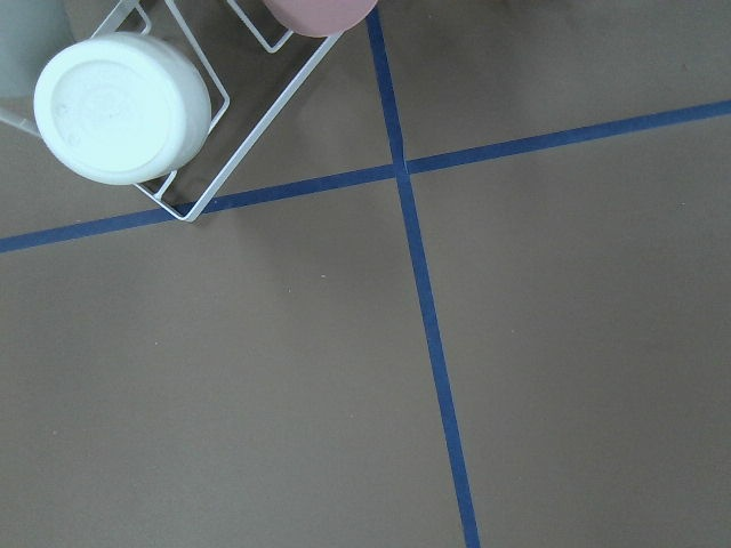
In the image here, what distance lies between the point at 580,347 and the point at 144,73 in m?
0.310

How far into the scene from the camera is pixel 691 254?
36.3 centimetres

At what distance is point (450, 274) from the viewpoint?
367mm

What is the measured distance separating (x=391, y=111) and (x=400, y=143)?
0.023m

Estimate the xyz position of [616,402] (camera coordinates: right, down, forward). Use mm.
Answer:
(172, 86, 365)

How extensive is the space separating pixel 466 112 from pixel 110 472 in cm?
35.4

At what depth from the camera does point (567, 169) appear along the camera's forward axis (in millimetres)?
364

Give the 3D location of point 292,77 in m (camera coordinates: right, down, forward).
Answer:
(-0.050, -0.138, 0.367)

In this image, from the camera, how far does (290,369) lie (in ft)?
1.215

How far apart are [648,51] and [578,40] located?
0.048 meters

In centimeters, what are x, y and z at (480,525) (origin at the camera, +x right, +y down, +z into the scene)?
(7.9, 17.2, 36.8)

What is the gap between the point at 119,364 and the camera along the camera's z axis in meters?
0.373

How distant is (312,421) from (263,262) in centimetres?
11.7

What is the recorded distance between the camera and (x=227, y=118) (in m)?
0.368

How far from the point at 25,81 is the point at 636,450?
0.435 m

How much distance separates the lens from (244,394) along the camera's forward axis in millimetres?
371

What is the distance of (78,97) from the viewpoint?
207 mm

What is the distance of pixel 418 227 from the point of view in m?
0.367
